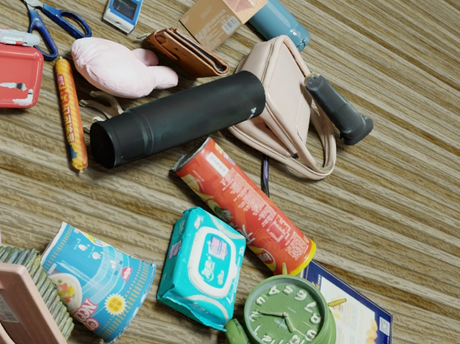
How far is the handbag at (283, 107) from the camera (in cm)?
96.8
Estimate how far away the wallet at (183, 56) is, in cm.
85.7
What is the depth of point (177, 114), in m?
0.75
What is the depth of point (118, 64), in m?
0.78
